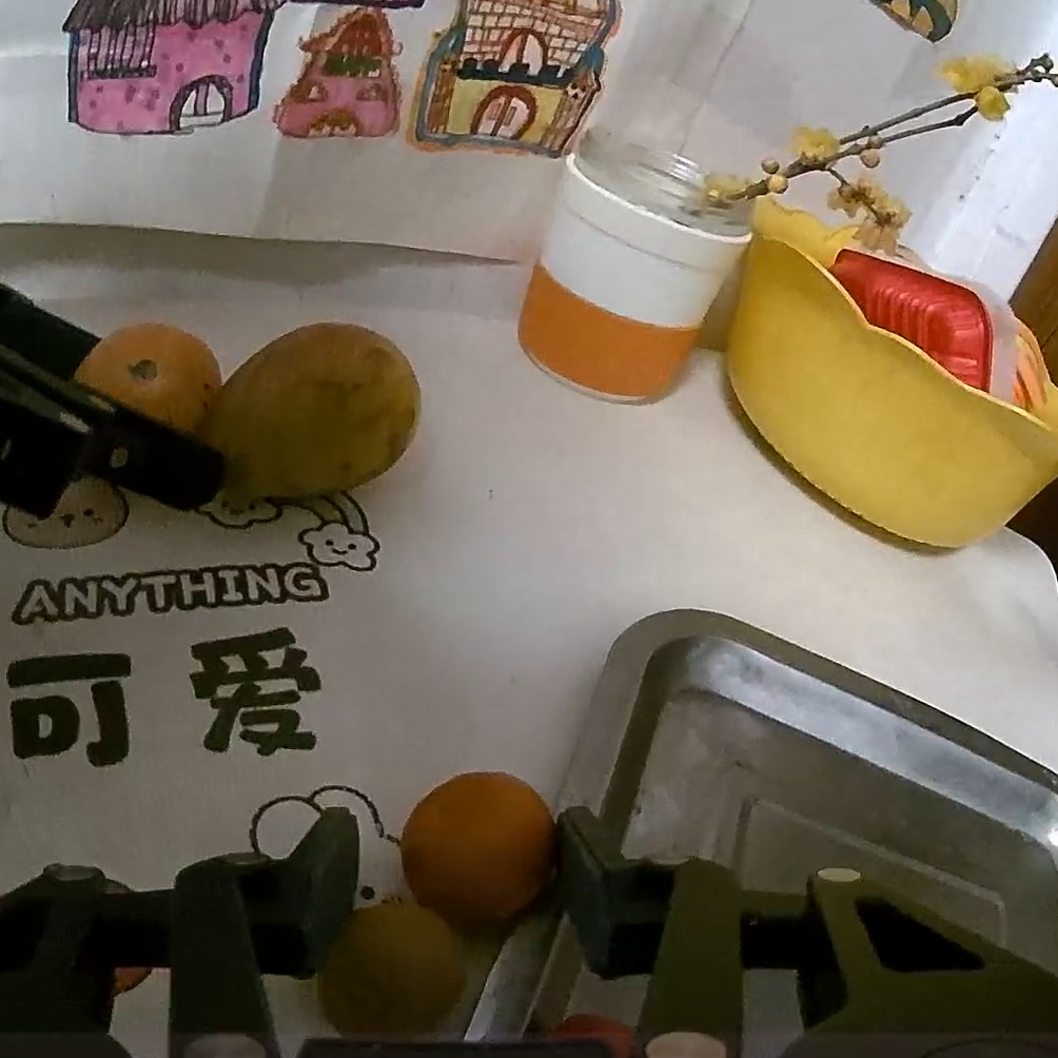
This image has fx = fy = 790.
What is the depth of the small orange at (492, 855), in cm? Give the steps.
Actual size ≈ 3.0 cm
Opposite edges: (416, 806), (542, 888)
Size in the image = √((542 - 416)² + (888 - 806)²) = 150 px
Distance from the camera = focal length · actual size / size in the image = 790 · 3.0 / 150 = 15.8 cm
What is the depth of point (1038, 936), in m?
0.19
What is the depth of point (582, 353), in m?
0.32
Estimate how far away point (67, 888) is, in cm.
8.1
